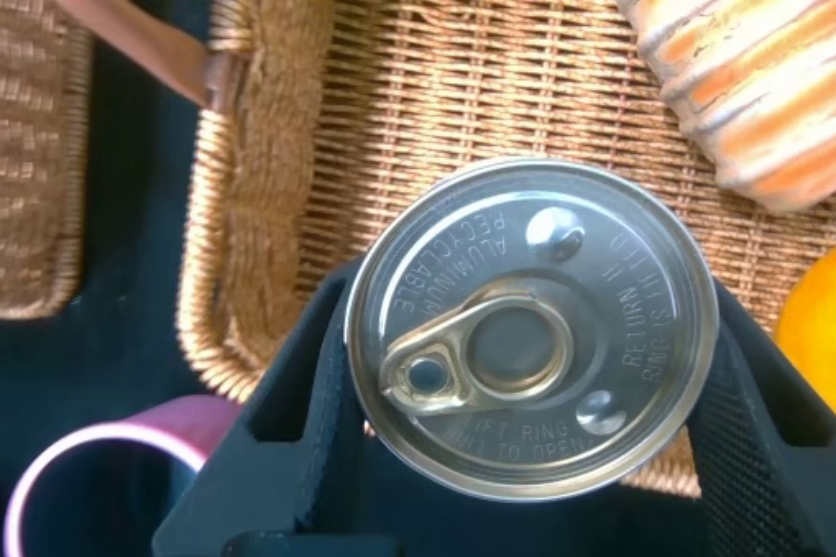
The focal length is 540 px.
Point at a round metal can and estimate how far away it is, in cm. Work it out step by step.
Pixel: (532, 322)
Endpoints: (354, 287), (704, 374)
Span in the image = sqrt((704 - 354)^2 + (374 - 287)^2) = 361 px
Actual span: about 6.8 cm
Depth = focal length * actual span / span in the image = 540 * 6.8 / 361 = 10.2 cm
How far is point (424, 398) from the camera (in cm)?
10.2
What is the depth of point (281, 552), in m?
0.068
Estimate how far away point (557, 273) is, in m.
0.098
